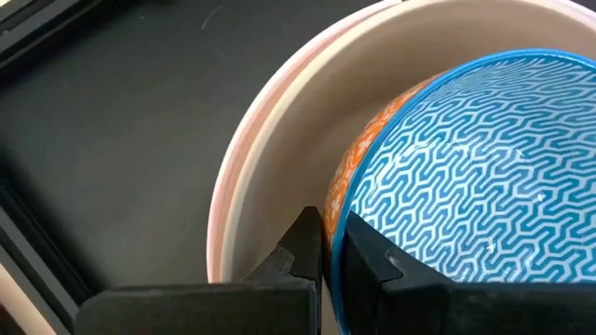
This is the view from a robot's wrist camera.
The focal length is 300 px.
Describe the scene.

A black gripper is at the rim of a blue bowl with a white maze-like pattern. Under it are an orange patterned bowl and larger pale pink and cream bowls. They sit over a dark, flat surface.

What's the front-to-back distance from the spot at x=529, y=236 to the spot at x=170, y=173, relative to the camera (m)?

Roughly 0.073 m

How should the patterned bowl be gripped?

Pinch its rim gently

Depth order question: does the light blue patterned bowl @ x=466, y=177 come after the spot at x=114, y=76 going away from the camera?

No

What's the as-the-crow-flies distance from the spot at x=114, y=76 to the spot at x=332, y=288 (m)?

Roughly 0.193 m

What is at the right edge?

A blue and white patterned bowl

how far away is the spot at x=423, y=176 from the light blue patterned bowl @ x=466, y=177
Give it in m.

Roughly 0.019 m

